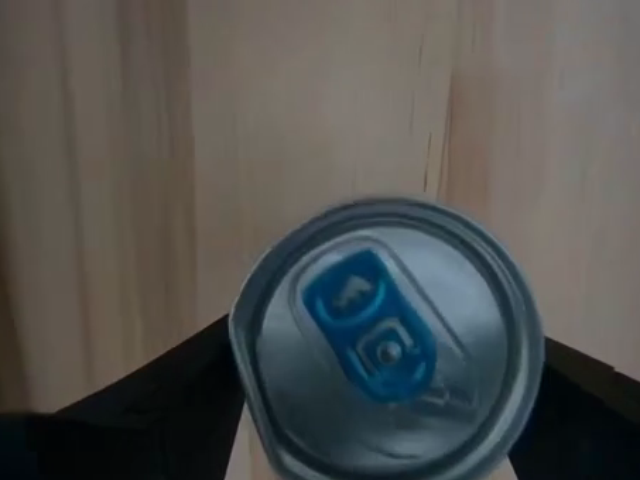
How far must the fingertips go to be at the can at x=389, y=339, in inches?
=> 1.2 in.
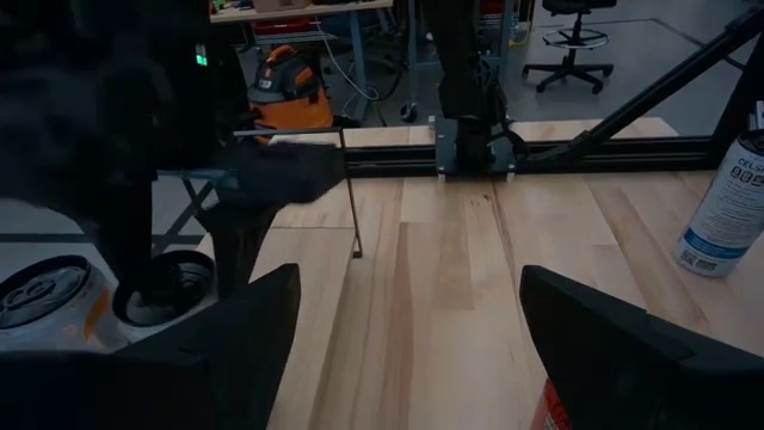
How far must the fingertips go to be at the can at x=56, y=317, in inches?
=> 8.4 in.
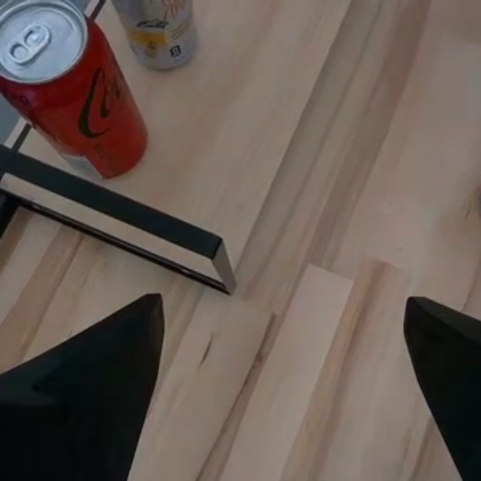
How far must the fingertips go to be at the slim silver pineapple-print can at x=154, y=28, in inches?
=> 10.8 in.
